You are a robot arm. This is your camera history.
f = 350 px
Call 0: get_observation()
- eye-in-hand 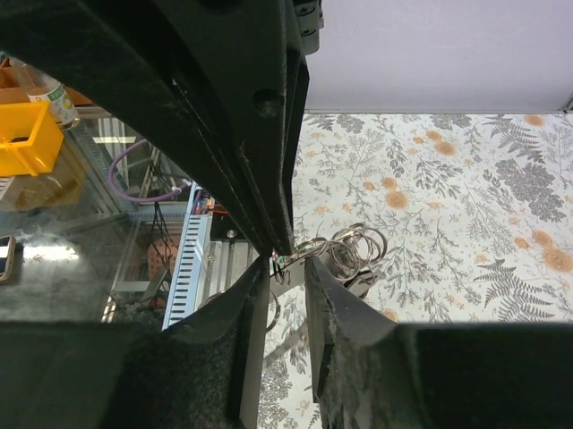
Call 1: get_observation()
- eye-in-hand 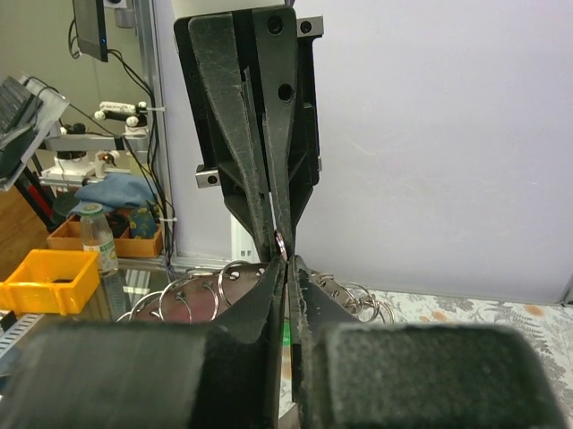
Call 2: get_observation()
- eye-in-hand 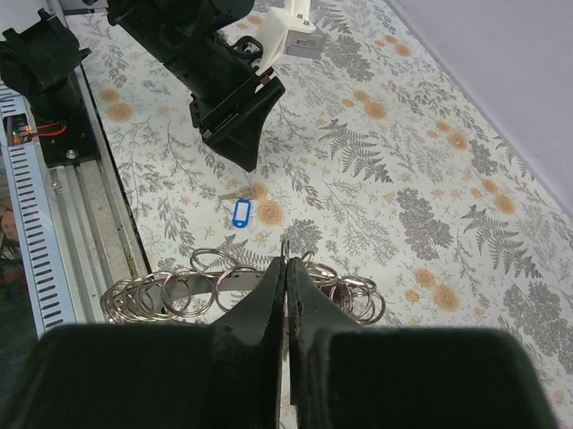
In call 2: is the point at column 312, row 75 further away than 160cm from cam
No
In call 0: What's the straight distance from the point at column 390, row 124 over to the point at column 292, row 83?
66.5cm
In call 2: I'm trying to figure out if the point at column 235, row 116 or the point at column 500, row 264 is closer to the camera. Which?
The point at column 235, row 116
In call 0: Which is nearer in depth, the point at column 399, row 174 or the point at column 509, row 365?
The point at column 509, row 365
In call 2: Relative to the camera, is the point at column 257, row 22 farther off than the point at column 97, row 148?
Yes
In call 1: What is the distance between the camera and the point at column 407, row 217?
82.2cm
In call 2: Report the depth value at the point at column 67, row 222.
45.7cm
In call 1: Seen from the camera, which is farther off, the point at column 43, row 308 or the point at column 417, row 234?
The point at column 417, row 234
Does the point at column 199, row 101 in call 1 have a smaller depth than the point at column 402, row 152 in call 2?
Yes
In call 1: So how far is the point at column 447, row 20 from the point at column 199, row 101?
64.4cm
